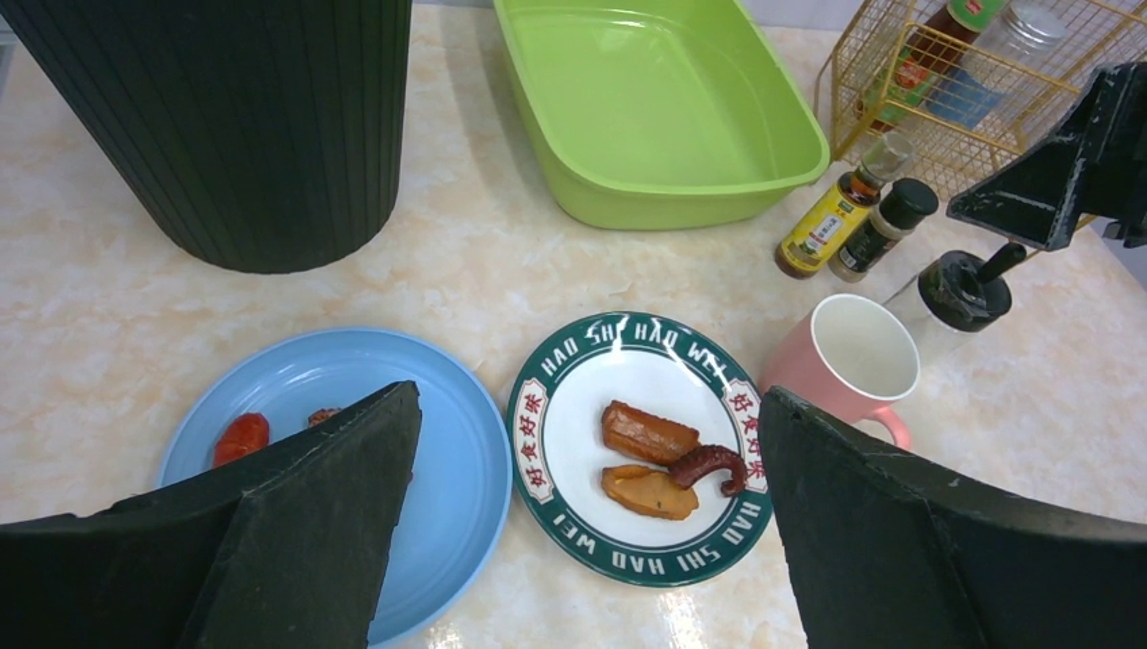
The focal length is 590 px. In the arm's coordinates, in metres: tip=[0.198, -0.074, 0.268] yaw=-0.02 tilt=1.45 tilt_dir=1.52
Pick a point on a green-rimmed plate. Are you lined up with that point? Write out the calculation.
Green-rimmed plate: at (635, 358)
Spot straight below the gripper: (492, 578)
Gap right in the image ≈ 0.096 m
Gap up in the image ≈ 0.162 m
Image right, in the arm's axes = (cos(yaw), sin(yaw)) = (cos(-0.02), sin(-0.02)) = (1.000, -0.020)
Image up, in the arm's axes = (-sin(yaw), cos(yaw)) = (0.020, 1.000)
Move = gap right × image right + gap up × image up = 0.096 × (1.000, -0.020) + 0.162 × (0.020, 1.000) = (0.099, 0.160) m
Target = tip + move = (0.198, -0.074) + (0.099, 0.160) = (0.297, 0.086) m
Distance to move = √(0.099² + 0.160²) = 0.188 m
Lined up (within 0.02 m)? 0.188 ≥ 0.02, so no
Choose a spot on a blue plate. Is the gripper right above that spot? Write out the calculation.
Blue plate: at (323, 368)
Spot straight below the gripper: (492, 578)
Gap right in the image ≈ -0.124 m
Gap up in the image ≈ 0.123 m
Image right, in the arm's axes = (cos(yaw), sin(yaw)) = (cos(-0.02), sin(-0.02)) = (1.000, -0.020)
Image up, in the arm's axes = (-sin(yaw), cos(yaw)) = (0.020, 1.000)
Move = gap right × image right + gap up × image up = -0.124 × (1.000, -0.020) + 0.123 × (0.020, 1.000) = (-0.122, 0.125) m
Target = tip + move = (0.198, -0.074) + (-0.122, 0.125) = (0.076, 0.051) m
Distance to move = √((-0.122)² + 0.125²) = 0.175 m
Lined up (within 0.02 m)? 0.175 ≥ 0.02, so no
